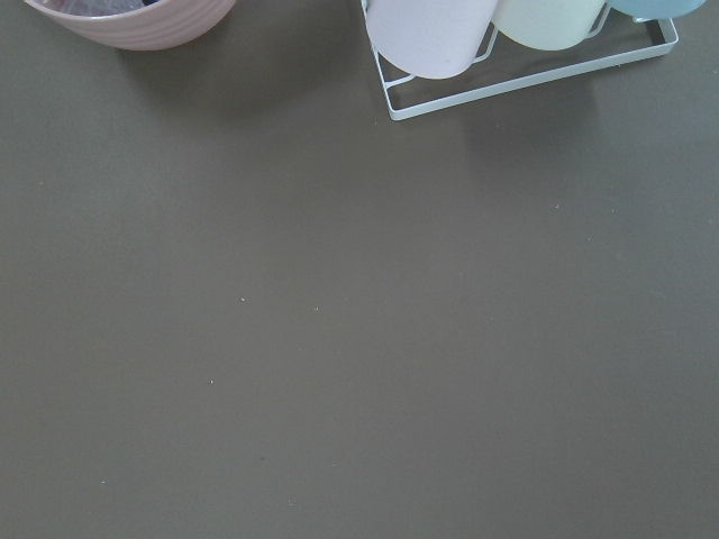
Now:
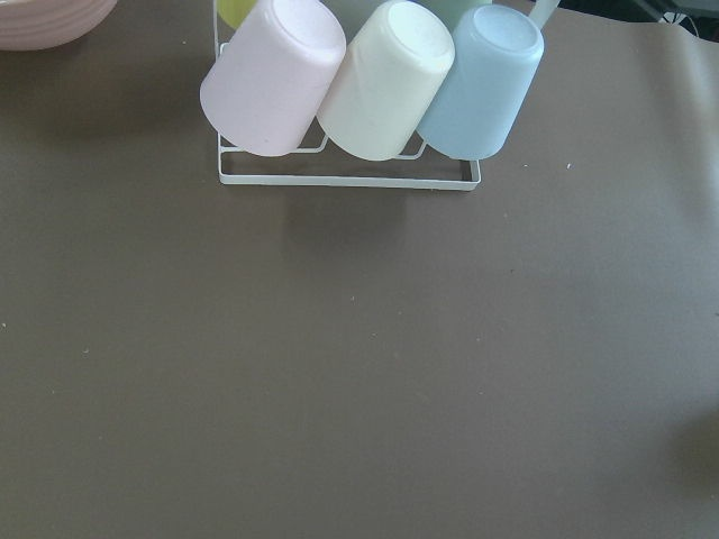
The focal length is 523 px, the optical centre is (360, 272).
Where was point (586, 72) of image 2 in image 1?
out of view
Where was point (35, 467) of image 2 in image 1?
[303, 417]
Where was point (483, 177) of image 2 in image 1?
[680, 34]
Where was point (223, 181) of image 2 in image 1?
[394, 118]
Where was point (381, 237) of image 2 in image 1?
[573, 133]
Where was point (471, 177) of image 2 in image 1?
[663, 39]
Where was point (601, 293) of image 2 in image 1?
out of view
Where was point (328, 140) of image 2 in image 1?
[491, 43]
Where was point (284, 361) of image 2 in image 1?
[501, 283]
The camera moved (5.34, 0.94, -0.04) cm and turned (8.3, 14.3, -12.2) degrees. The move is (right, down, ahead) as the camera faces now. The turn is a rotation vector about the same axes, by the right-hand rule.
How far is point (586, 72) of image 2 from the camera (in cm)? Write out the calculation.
Same point in image 1: out of view, so can't triangulate
Estimated depth ≈ 55.5 cm
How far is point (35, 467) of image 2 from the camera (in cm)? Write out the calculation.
Same point in image 1: (303, 417)
Lens distortion: small
Corrected for the turn = (303, 417) rotated by (-8.3, -14.3, 12.2) degrees = (115, 484)
Parallax in x = 115 - 35 = 80 px
Pixels from centre = 115 - 360 = -245 px
Depth = (focal length × move right - pixels from centre × move ahead) / parallax = (523 × 5.34 - (-245) × (-0.04)) / 80 = (2792.82 - 9.8) / 80 = 2783.02 / 80 = 34.8 cm
